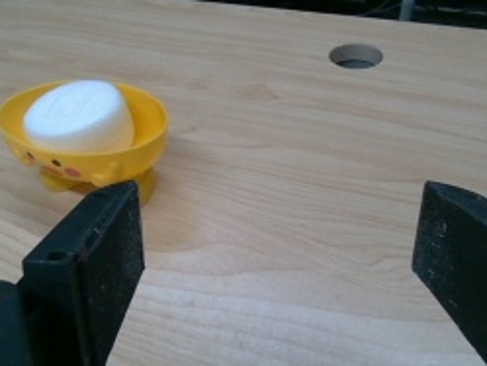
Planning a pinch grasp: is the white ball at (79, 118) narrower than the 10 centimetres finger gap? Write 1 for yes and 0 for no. 1
